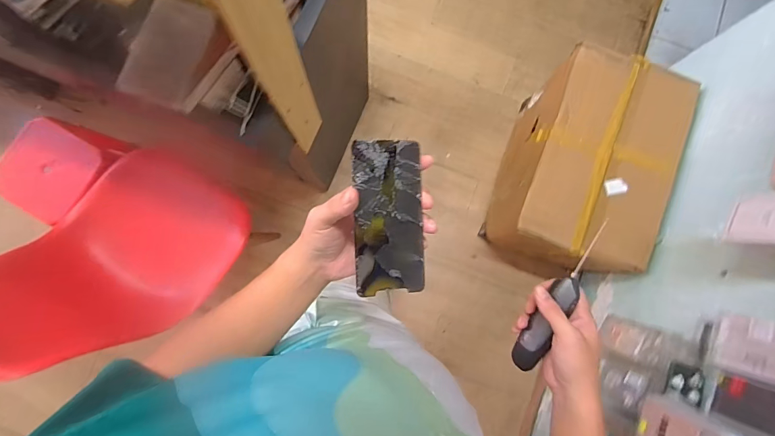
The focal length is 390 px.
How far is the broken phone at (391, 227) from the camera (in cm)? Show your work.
Edge pixels: (386, 139), (391, 290)
True size across the view ≈ 14.7 cm
Size in the image = √((391 - 386)² + (290 - 139)²) = 151 px
Distance from the camera = focal length · true size / size in the image = 390 · 14.7 / 151 = 38.0 cm
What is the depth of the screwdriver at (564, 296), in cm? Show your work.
Edge pixels: (608, 220), (517, 367)
True size across the view ≈ 22.5 cm
Size in the image = √((608 - 517)² + (367 - 220)²) = 173 px
Distance from the camera = focal length · true size / size in the image = 390 · 22.5 / 173 = 50.7 cm
